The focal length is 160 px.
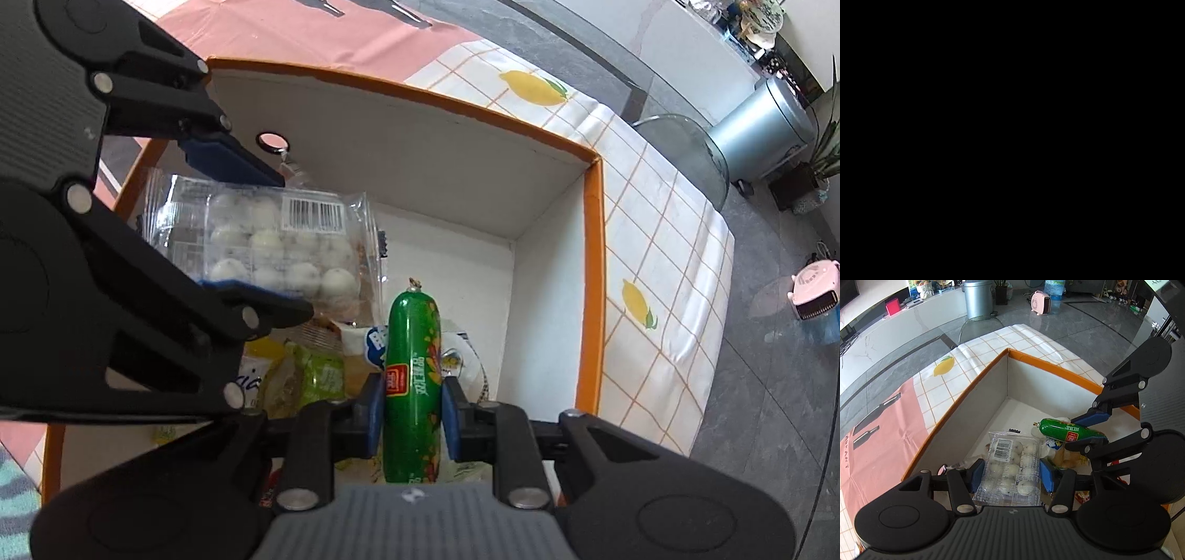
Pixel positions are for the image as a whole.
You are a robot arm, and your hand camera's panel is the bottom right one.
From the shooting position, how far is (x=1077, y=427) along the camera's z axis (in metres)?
0.164

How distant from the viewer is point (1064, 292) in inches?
61.62

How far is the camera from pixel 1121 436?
0.710 ft

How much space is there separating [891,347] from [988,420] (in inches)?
54.98

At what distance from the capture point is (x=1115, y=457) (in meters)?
0.102

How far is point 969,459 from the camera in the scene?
238 millimetres

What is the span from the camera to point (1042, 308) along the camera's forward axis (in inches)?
47.66

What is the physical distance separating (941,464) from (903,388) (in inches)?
9.70

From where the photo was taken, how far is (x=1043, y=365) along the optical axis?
0.197 m

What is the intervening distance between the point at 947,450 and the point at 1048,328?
1334mm

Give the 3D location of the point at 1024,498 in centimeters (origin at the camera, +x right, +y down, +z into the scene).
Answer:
(0.9, 6.1, 12.0)

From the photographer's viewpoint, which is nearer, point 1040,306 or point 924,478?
point 924,478

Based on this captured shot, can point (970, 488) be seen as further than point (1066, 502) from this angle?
Yes

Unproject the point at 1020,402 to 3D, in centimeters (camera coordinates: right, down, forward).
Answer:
(1.3, -3.9, 29.4)

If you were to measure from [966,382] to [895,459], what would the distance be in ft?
0.685

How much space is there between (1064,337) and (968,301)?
0.871 meters

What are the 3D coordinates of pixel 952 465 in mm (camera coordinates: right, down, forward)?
(-85, 58, 206)

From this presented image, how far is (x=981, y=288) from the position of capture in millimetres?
930

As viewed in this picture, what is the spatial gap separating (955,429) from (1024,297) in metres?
2.104

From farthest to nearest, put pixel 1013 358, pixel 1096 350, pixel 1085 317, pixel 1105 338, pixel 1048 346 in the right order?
pixel 1085 317 → pixel 1105 338 → pixel 1096 350 → pixel 1048 346 → pixel 1013 358

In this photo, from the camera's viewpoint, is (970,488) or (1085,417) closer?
(970,488)

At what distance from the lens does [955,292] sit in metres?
0.988

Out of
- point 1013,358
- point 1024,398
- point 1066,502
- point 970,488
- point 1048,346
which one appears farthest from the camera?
point 1048,346
